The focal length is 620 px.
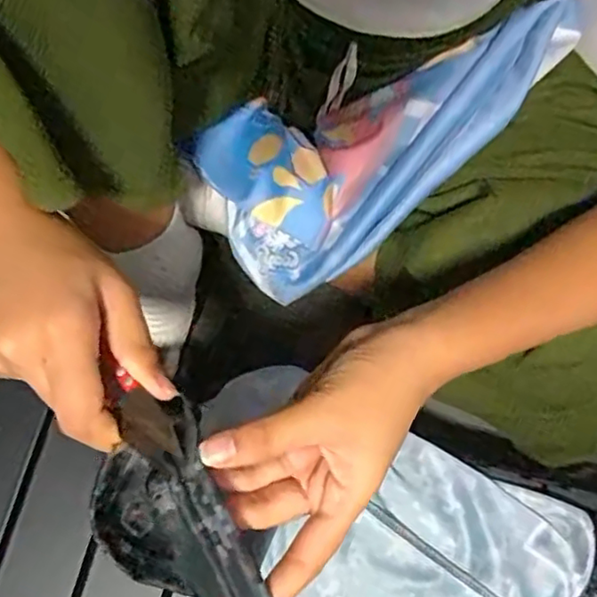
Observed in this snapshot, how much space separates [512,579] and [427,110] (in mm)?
319

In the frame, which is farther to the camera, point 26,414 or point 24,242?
point 26,414

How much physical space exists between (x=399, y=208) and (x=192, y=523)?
26.7cm

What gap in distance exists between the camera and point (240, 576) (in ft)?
0.83

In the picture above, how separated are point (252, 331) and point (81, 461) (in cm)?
20.0

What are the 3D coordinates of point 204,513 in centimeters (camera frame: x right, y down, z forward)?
(-4.0, 9.1, 25.5)

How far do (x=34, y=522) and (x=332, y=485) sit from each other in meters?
0.26

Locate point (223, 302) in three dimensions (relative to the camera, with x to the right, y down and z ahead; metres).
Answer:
(-0.069, 0.004, 0.570)

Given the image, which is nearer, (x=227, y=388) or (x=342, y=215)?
(x=227, y=388)

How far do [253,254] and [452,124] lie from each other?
0.599ft

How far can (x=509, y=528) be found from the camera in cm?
40.6

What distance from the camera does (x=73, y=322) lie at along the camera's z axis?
254 mm

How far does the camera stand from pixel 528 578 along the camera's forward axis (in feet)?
1.30

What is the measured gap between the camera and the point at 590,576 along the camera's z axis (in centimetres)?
39.1

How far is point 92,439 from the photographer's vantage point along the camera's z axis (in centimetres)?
25.4

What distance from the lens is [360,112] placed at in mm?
458

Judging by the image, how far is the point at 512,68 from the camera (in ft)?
1.40

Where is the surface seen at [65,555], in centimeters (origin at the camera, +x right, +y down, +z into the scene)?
(-16.2, 17.9, 41.5)

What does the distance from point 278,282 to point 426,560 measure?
23.6cm

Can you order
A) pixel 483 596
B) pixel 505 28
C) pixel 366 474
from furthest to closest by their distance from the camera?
pixel 505 28 > pixel 483 596 > pixel 366 474

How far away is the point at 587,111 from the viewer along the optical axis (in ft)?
1.42

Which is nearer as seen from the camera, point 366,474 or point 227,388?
point 366,474

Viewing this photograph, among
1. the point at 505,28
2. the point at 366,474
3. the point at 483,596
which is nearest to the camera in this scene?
the point at 366,474
